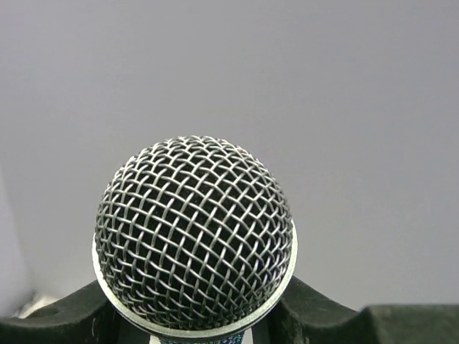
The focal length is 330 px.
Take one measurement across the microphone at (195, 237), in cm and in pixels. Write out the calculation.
Actual span ≈ 5.0 cm
Endpoints: (142, 329), (246, 152)
Apparent span = √((246 - 142)² + (329 - 152)²) = 205 px
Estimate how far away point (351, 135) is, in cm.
42.6
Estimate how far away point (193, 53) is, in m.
0.458
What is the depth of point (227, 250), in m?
0.071
